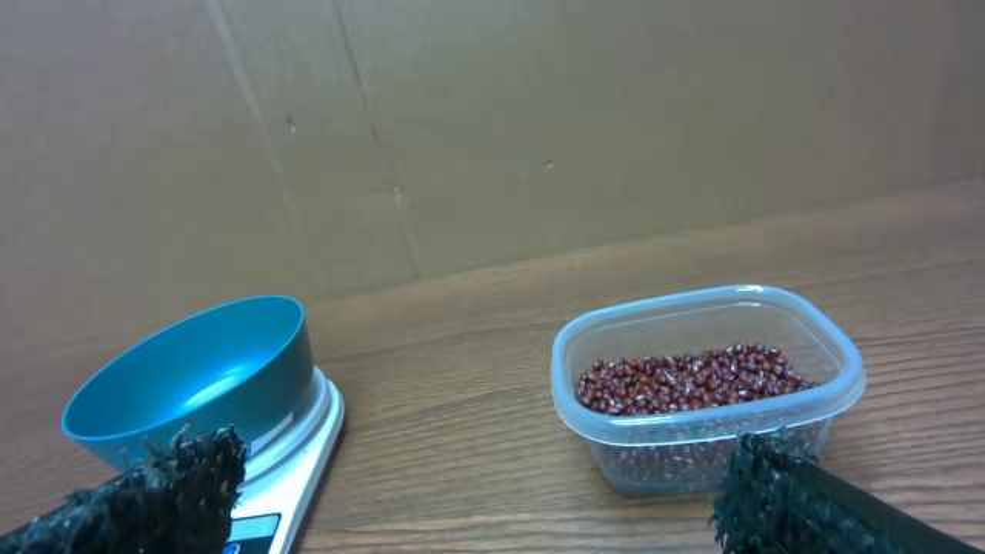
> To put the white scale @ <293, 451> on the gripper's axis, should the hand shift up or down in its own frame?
down
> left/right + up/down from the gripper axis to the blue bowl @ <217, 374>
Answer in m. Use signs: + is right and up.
[-0.238, -0.189]
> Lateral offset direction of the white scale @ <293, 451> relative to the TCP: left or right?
left
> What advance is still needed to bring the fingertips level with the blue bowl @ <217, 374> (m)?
0.286
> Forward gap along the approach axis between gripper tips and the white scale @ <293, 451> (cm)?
20.0
